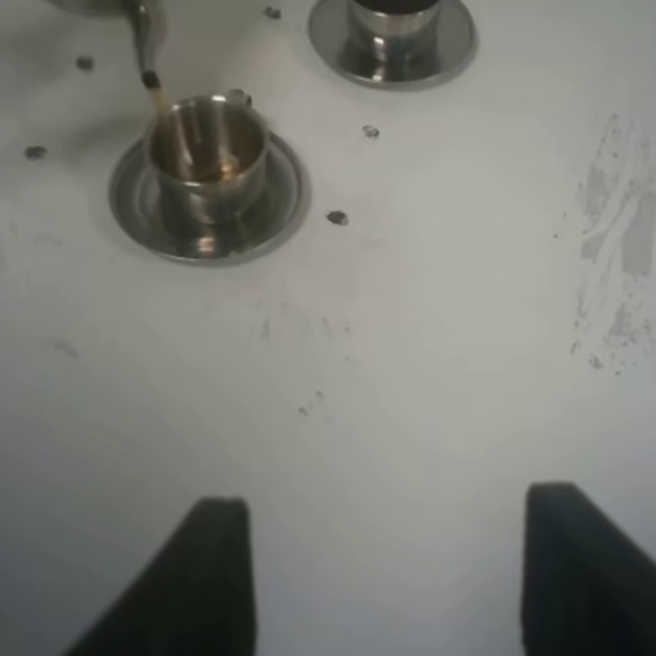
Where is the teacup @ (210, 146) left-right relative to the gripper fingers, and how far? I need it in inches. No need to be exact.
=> left by 2
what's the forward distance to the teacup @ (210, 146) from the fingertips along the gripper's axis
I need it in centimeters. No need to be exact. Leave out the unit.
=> 37
